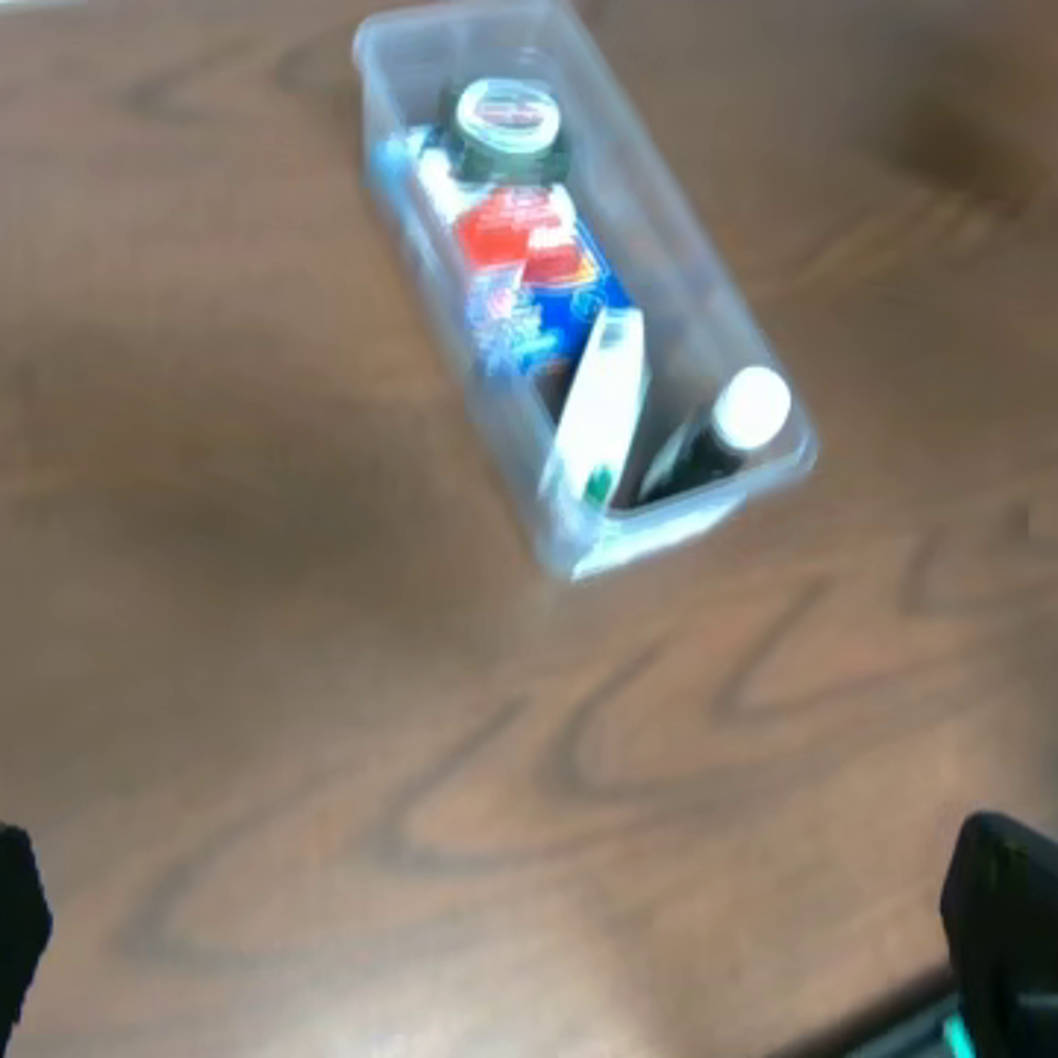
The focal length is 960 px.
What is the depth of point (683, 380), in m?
0.535
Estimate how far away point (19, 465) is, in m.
0.488
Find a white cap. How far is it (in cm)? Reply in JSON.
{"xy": [753, 398], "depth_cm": 43.7}
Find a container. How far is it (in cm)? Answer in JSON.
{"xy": [656, 248], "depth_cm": 51.8}
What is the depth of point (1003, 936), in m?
0.079
